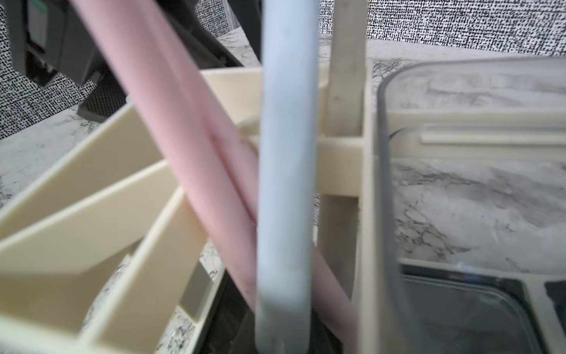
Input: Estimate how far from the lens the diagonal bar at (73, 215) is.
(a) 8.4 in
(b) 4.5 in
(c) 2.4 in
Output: c
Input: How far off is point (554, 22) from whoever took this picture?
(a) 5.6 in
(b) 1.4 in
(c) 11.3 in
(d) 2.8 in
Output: c
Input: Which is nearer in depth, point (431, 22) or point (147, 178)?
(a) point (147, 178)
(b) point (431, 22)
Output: a
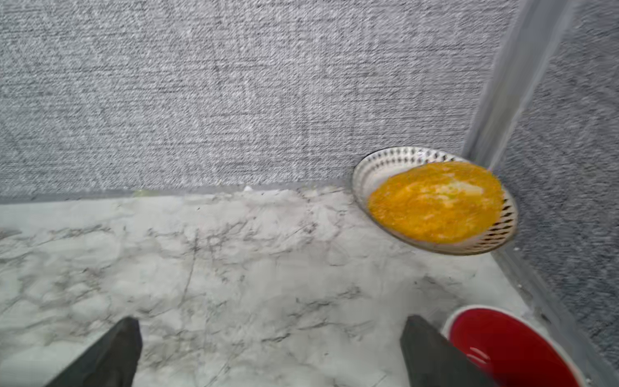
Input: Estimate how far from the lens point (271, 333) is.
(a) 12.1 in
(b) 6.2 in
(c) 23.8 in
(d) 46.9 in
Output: a
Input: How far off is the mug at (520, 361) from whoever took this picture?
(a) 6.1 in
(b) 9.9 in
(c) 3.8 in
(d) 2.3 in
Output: b
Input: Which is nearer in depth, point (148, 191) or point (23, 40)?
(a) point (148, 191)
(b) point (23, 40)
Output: b
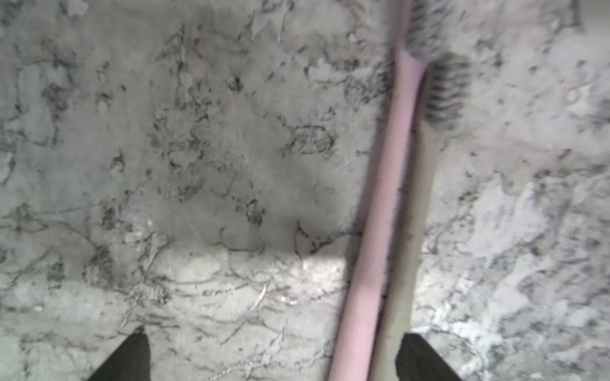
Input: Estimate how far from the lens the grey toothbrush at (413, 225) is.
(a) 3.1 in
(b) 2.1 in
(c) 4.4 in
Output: c
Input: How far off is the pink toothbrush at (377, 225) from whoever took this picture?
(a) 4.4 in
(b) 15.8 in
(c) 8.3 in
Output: a
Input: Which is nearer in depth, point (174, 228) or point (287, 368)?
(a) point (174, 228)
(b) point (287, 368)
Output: a
